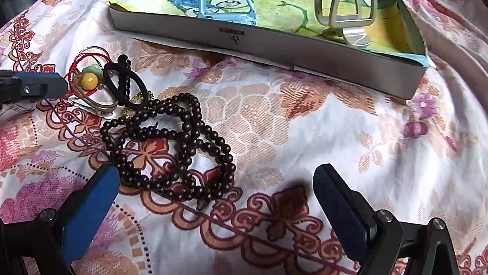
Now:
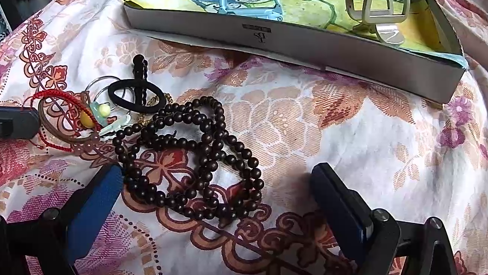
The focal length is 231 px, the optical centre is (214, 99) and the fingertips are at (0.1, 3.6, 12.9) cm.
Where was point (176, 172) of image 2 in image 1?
[158, 158]
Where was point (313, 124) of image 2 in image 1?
[280, 116]
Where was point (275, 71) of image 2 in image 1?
[247, 70]
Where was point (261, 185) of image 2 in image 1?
[233, 169]
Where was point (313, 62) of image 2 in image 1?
[283, 62]
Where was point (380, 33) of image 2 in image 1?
[347, 36]
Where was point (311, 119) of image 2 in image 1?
[279, 112]
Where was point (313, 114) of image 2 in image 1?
[280, 107]
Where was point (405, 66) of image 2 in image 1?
[370, 66]
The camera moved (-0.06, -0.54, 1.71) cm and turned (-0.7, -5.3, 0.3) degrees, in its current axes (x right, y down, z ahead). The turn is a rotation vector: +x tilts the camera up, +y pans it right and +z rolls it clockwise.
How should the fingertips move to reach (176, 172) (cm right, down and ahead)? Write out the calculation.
In image 1: (158, 158)
Lens distortion: small
Corrected for the turn = (158, 158) rotated by (0.7, 5.3, -0.3) degrees = (181, 154)
Shift in y = 154 - 172 = -18 px
Pixels from centre = 154 - 99 = 55 px
Depth = (focal length × move down - pixels from centre × move ahead) / shift = (231 × (-0.54) - 55 × 1.71) / (-18) = (-124.74 - 94.05) / (-18) = -218.79 / (-18) = 12.2 cm
Right of the camera ≈ -2.1 cm
Down from the camera ≈ 4.0 cm
Offset = (right, down, depth) - fingertips = (-2.1, 4.0, 12.2) - (0.1, 3.6, 12.9) = (-2.2, 0.4, -0.7) cm
Between the fingers? maybe
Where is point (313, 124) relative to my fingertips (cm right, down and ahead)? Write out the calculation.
In image 1: (280, 116)
Lens distortion: too large to triangulate
Estimated depth ≈ 12.4 cm
Right of the camera ≈ 5.7 cm
Down from the camera ≈ 1.4 cm
Offset = (right, down, depth) - fingertips = (5.7, 1.4, 12.4) - (0.1, 3.6, 12.9) = (5.6, -2.2, -0.5) cm
Between the fingers? no
